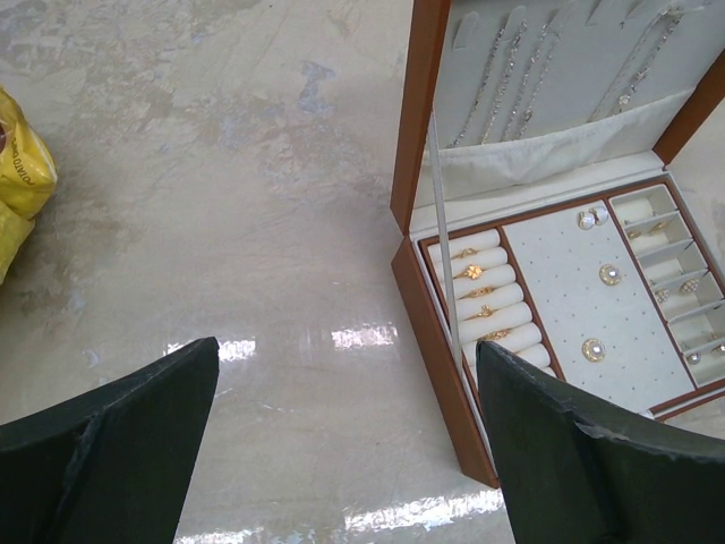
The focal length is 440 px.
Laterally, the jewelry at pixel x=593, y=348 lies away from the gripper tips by 16.0 cm to the right.
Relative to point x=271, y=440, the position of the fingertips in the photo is higher.
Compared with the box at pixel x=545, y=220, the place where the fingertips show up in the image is lower.
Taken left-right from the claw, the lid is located 11.4 cm to the right.
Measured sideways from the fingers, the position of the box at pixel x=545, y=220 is 13.7 cm to the right.
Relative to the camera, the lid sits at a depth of 25.7 cm.
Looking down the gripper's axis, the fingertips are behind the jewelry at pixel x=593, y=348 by 7.9 cm.
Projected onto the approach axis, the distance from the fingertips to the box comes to 16.2 cm.
